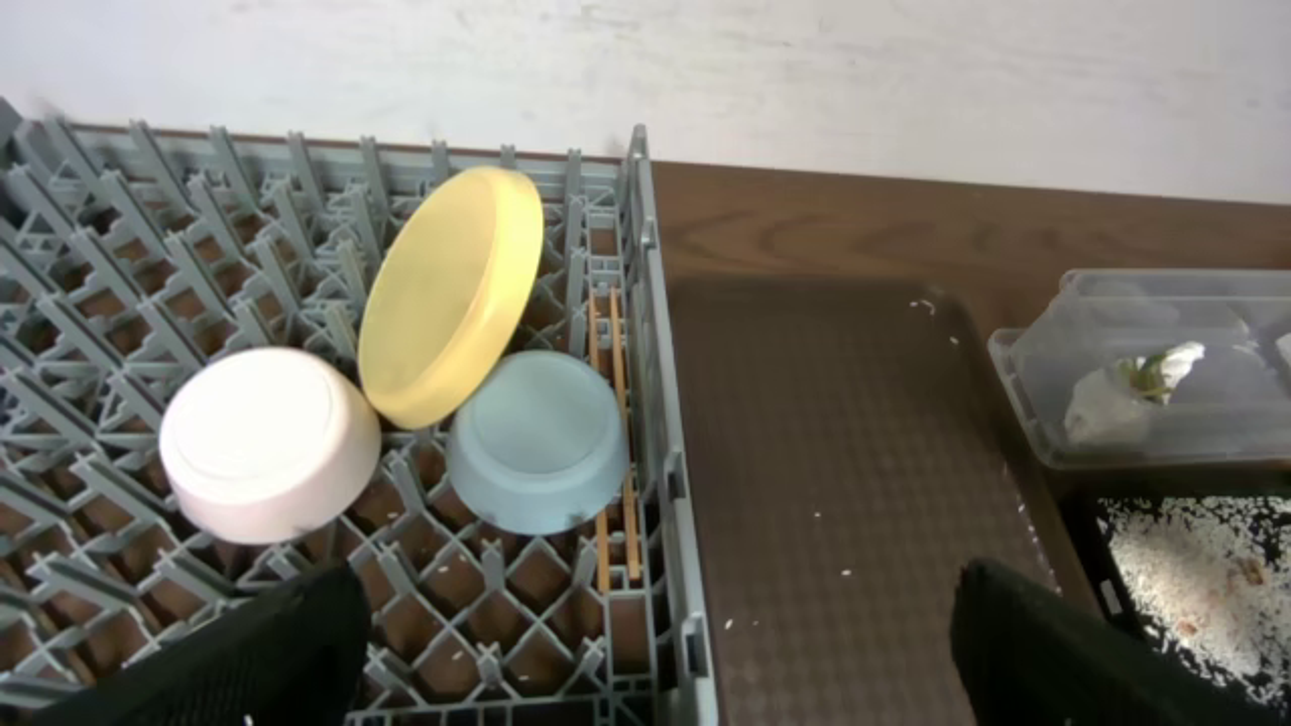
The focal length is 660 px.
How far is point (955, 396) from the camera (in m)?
0.568
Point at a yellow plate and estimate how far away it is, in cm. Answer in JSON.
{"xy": [458, 269], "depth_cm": 39.7}
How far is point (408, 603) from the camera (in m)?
0.404
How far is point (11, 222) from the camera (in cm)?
48.4
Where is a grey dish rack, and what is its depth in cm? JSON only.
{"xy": [128, 261], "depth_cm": 48.6}
